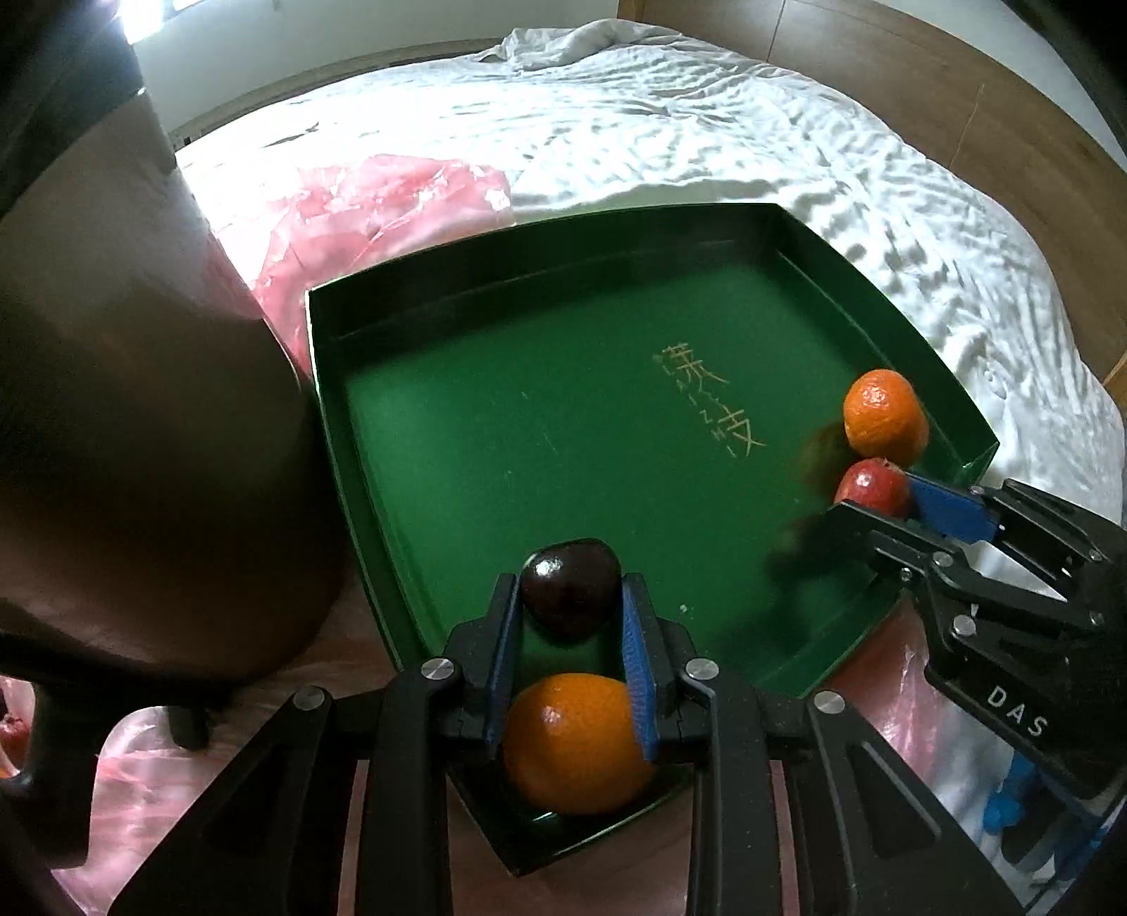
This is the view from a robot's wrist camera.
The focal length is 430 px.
- Check whether the dark plum measures more than 5cm from side to side.
- No
- Seen from the camera, which is farther off, the dark plum or the green tray? Answer in a sentence.
- Checking the dark plum against the green tray, the farther from the camera turns out to be the green tray.
- What's nearer the camera in this picture, the red apple or the orange? Answer in a sentence.
- Comparing the red apple with the orange, the nearer to the camera is the orange.
